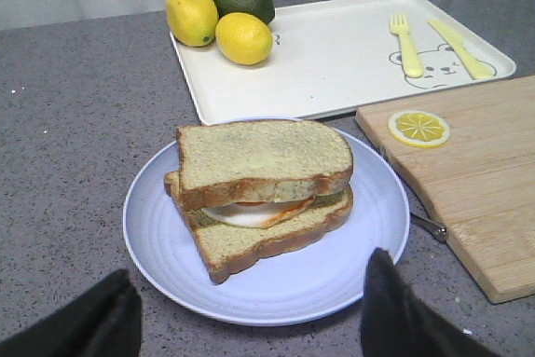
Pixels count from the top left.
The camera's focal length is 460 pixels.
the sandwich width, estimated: 15.1 cm
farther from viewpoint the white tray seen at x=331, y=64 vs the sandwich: the white tray
